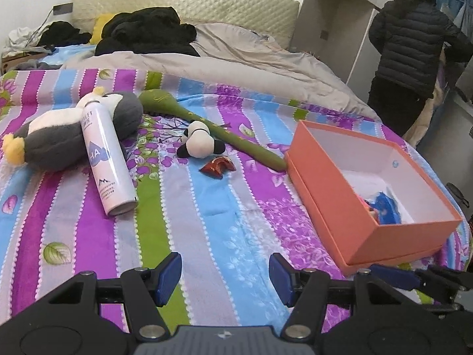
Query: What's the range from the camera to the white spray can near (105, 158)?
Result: In camera coordinates, the white spray can near (105, 158) has a depth of 0.375 meters.
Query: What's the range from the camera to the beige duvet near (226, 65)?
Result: In camera coordinates, the beige duvet near (226, 65) has a depth of 0.788 meters.
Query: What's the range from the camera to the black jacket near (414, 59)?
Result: In camera coordinates, the black jacket near (414, 59) has a depth of 0.778 meters.
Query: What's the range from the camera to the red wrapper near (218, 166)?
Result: In camera coordinates, the red wrapper near (218, 166) has a depth of 0.501 meters.
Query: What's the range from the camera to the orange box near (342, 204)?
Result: In camera coordinates, the orange box near (342, 204) has a depth of 0.371 meters.
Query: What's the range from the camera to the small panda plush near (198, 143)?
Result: In camera coordinates, the small panda plush near (198, 143) has a depth of 0.501 meters.
